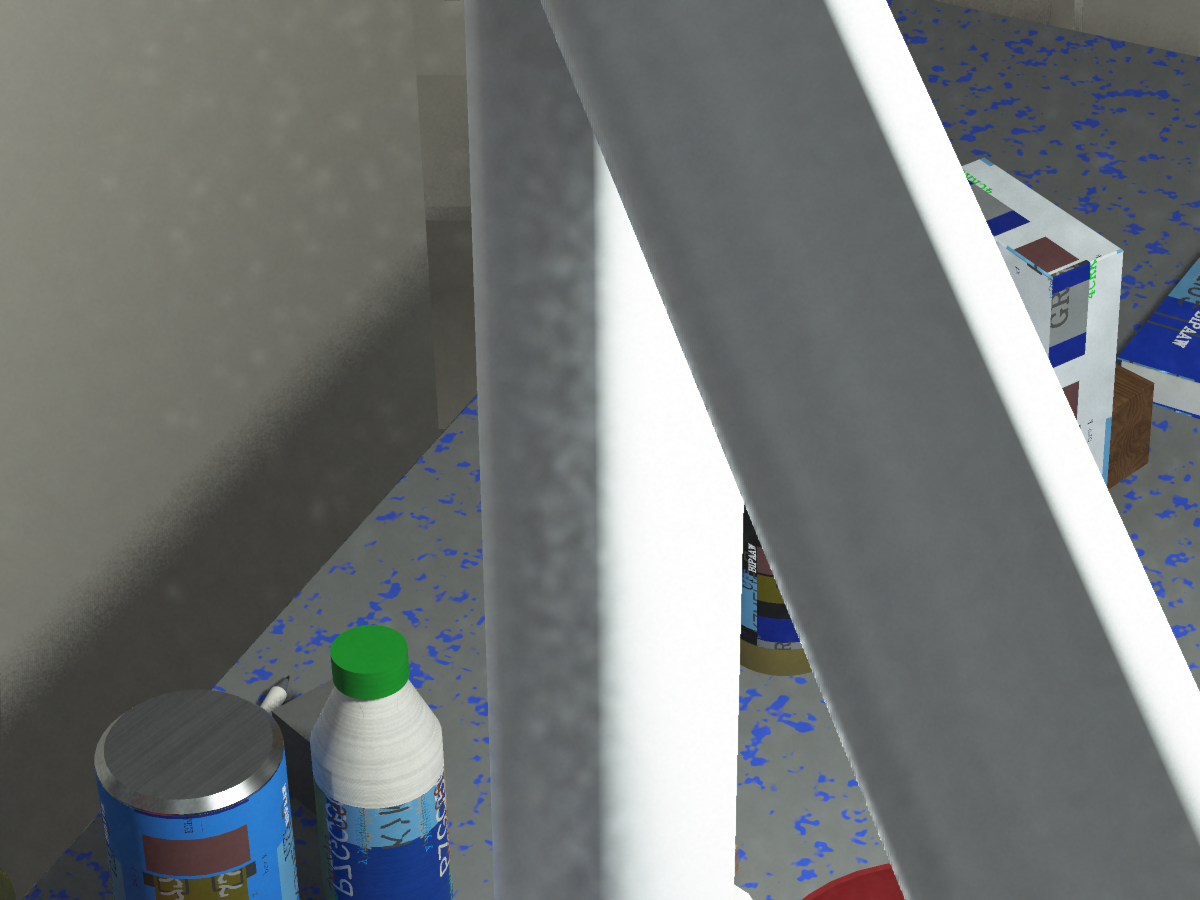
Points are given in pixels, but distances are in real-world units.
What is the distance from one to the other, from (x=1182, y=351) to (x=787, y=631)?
29.5 centimetres

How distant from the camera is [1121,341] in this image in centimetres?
182.6

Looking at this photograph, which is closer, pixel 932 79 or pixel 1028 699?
pixel 1028 699

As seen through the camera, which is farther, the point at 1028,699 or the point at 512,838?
the point at 512,838

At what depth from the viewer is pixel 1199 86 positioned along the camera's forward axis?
202.7 cm

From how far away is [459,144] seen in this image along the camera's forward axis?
2800mm

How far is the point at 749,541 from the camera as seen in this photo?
5.192 ft

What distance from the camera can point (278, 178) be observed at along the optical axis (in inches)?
86.88

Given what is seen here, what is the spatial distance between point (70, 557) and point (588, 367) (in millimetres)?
1153

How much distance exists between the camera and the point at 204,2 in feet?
6.81

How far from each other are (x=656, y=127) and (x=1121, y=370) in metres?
0.91

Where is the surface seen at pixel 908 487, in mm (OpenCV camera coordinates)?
(67, 8, 788)

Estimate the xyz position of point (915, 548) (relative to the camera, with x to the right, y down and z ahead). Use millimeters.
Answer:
(68, 21, 782)

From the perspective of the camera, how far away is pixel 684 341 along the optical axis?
84.4 centimetres

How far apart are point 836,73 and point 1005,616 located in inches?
5.46

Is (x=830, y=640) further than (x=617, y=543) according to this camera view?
No

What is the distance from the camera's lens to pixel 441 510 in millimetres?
1726
